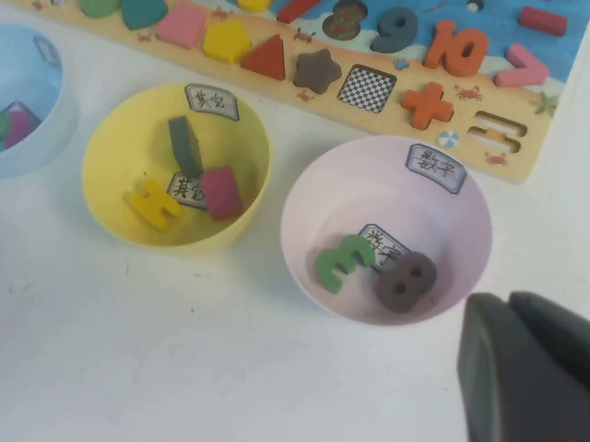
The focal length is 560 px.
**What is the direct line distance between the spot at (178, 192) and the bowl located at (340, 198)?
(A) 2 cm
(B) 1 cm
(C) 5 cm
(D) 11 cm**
D

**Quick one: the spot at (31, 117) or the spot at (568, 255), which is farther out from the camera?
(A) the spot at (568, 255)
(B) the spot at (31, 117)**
B

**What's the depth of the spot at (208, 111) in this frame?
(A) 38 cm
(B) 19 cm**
A

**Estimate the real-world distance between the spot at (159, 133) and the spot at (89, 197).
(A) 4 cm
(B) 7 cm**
B

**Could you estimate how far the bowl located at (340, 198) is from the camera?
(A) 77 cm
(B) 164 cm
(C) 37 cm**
C

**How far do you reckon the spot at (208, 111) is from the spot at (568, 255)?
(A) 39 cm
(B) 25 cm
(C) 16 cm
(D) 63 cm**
B

